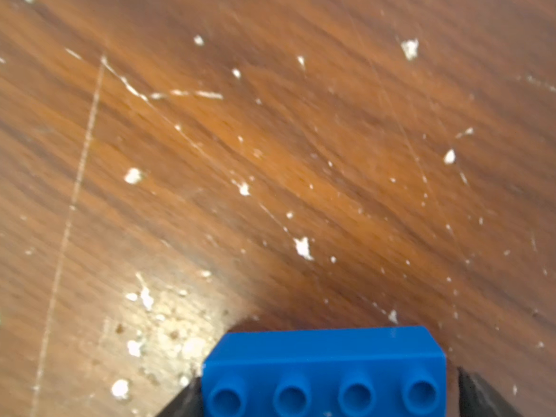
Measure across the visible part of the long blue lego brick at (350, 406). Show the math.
Physical size ≈ 5.9 cm
Opposite edges: (204, 411), (446, 403)
Apparent size = √((446 - 204)² + (411 - 403)²) = 242 px
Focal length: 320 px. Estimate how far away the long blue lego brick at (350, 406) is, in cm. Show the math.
Depth = focal length × physical size / apparent size = 320 × 5.9 / 242 = 7.8 cm
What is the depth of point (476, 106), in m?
0.098
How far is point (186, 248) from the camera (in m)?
0.098
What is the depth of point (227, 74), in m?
0.096
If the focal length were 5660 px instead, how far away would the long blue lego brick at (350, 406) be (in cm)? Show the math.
Depth = focal length × physical size / apparent size = 5660 × 5.9 / 242 = 138.0 cm
